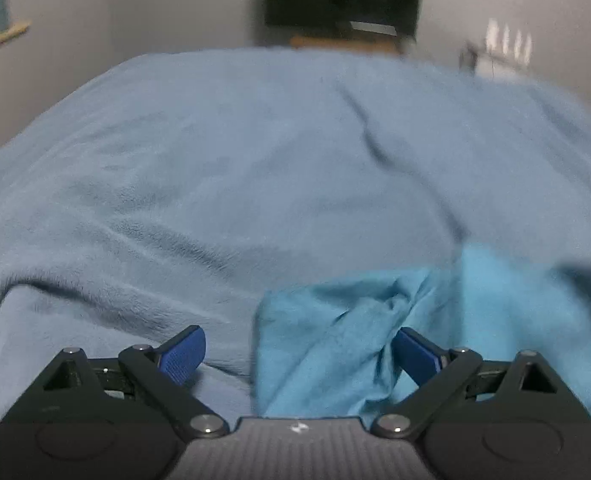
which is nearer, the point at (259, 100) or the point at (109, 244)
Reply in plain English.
I'd say the point at (109, 244).

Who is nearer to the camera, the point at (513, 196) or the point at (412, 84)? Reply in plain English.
It's the point at (513, 196).

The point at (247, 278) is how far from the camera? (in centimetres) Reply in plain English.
The point at (247, 278) sits about 20.7 centimeters away.

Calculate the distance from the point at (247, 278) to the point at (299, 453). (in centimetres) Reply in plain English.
About 15.9 centimeters, straight-line.

